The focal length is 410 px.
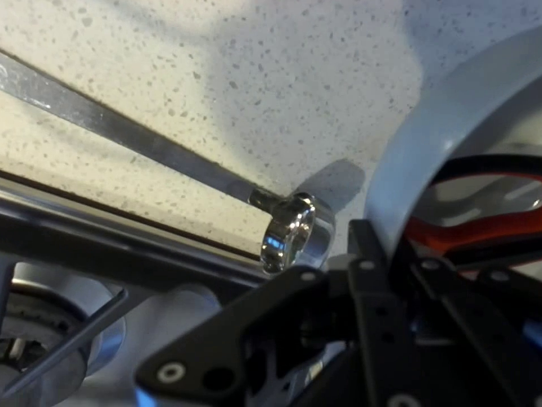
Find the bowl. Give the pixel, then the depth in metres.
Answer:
(429, 133), 0.129 metres

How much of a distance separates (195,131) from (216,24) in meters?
0.06

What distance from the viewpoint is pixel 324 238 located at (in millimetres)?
255

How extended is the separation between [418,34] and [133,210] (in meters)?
0.20

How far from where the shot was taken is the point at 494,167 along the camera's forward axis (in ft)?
0.49

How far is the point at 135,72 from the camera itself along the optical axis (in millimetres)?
218

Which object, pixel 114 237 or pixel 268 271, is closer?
pixel 114 237

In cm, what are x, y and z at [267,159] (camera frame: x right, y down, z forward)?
(-0.2, -2.7, 25.8)

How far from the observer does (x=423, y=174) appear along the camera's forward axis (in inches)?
4.93

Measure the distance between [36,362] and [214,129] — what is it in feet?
0.63

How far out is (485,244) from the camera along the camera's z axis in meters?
0.17

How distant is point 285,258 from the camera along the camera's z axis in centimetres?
25.7

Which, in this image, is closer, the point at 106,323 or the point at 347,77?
the point at 347,77

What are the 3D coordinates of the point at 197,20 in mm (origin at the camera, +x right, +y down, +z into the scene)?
(-36, -91, 209)

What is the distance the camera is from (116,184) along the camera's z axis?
25.0 centimetres

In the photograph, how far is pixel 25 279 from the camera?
26.6 centimetres

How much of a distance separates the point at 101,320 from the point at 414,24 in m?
0.25
